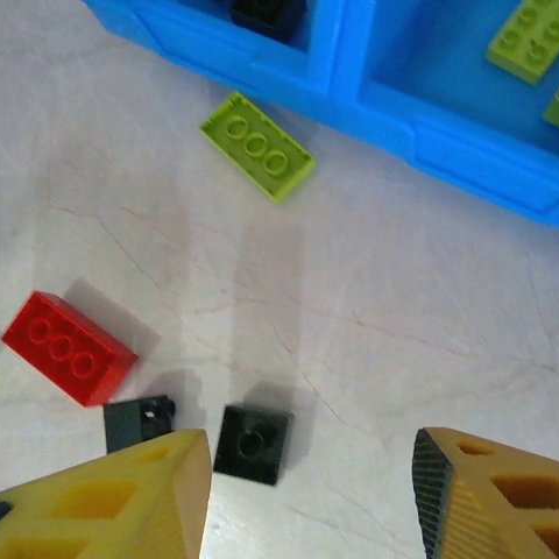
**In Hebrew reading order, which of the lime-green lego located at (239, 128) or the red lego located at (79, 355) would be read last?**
the red lego

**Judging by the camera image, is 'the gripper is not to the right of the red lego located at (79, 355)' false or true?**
false

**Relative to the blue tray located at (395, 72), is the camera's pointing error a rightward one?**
no

